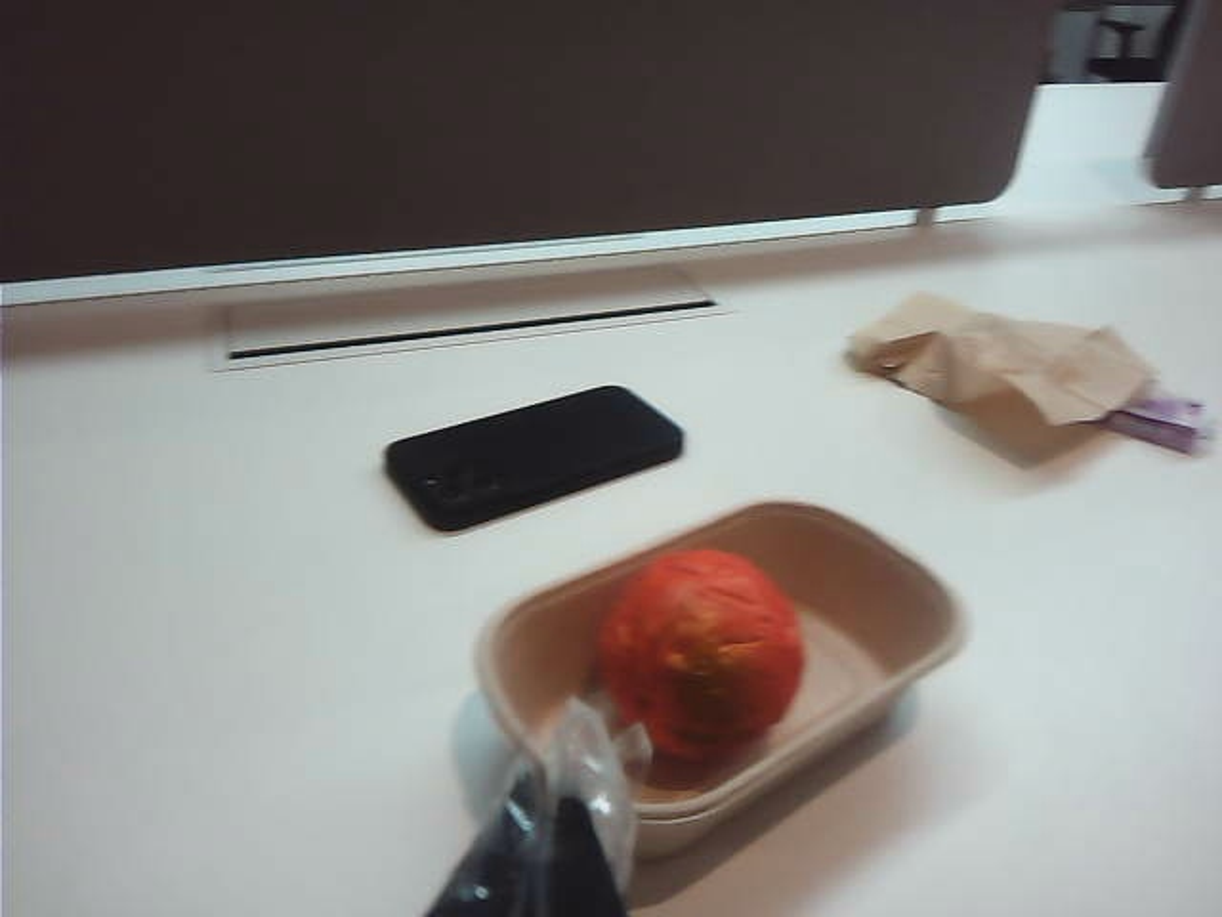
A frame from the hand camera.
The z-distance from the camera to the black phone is 48.6 centimetres.
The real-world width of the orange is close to 7.4 centimetres.
